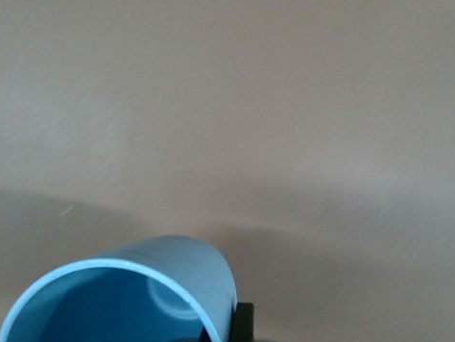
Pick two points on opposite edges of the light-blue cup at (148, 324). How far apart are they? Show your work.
Physical span ≈ 7.6 cm
Edges: (8, 313), (228, 331)
Apparent span = √((228 - 8)² + (331 - 313)²) = 221 px
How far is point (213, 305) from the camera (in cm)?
13.7
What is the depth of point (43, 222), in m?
0.287
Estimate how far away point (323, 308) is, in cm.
33.4
